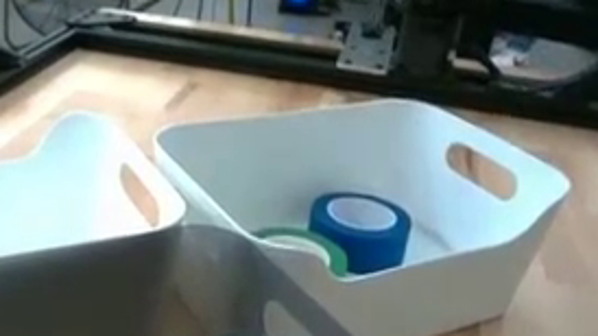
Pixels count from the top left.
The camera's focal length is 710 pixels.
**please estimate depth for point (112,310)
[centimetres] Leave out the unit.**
30.2

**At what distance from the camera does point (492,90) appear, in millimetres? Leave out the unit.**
764

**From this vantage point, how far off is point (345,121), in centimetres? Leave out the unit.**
47.6

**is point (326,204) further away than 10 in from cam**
Yes

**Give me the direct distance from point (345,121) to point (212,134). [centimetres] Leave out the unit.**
9.4

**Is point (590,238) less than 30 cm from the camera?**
No

